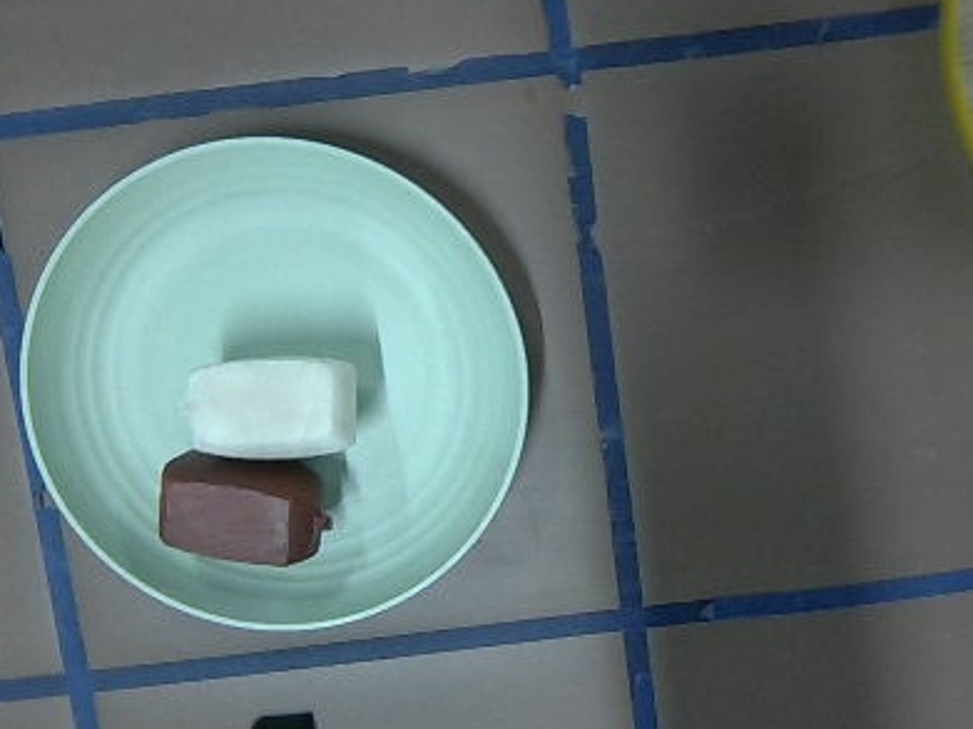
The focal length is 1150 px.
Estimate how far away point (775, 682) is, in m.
0.506
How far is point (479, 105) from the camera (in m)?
0.469
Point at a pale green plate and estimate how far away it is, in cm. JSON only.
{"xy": [255, 247], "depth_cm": 47.1}
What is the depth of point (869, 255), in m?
0.480
